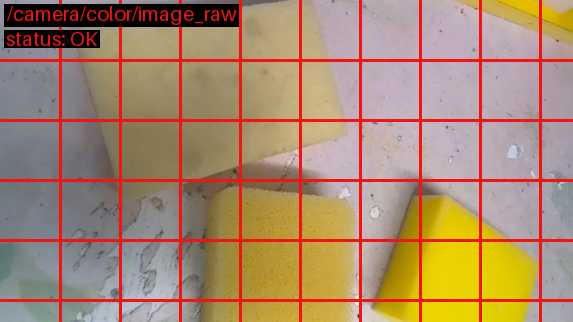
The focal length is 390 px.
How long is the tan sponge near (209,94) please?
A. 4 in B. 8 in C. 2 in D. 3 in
A. 4 in
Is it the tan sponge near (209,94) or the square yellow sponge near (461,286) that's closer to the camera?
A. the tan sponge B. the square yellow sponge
A. the tan sponge
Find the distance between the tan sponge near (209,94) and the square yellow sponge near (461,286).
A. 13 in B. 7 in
B. 7 in
